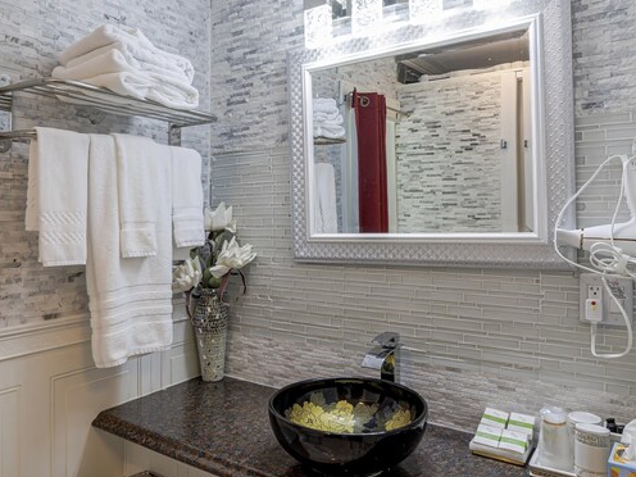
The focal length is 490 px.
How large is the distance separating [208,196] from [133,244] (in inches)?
21.9

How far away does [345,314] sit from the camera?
159 centimetres

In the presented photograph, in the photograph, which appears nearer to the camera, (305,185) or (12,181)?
(12,181)

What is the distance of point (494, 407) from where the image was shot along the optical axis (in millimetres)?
1352

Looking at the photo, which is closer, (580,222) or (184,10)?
(580,222)

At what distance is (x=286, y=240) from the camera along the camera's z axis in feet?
5.64

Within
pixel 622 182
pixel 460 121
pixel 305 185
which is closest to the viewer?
pixel 622 182

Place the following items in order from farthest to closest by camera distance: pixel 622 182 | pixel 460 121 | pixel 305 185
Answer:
1. pixel 305 185
2. pixel 460 121
3. pixel 622 182

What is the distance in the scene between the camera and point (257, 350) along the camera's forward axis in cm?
179

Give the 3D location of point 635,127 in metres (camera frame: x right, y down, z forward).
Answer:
(0.74, -0.26, 1.15)

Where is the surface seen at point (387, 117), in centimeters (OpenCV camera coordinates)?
(21, -37, 148)

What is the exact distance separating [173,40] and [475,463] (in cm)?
165

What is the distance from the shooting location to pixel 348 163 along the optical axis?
1568 mm

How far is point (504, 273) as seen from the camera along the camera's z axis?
1.33 metres

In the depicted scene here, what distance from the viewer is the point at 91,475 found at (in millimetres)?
1534

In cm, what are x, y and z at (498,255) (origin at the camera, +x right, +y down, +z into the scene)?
(48, 5, 132)

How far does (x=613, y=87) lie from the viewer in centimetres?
117

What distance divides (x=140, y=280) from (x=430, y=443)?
934 mm

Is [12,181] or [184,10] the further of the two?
[184,10]

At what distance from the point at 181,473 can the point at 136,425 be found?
0.85 ft

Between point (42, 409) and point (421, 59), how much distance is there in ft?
4.83

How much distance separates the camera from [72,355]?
4.81 feet

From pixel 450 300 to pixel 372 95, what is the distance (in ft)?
2.17
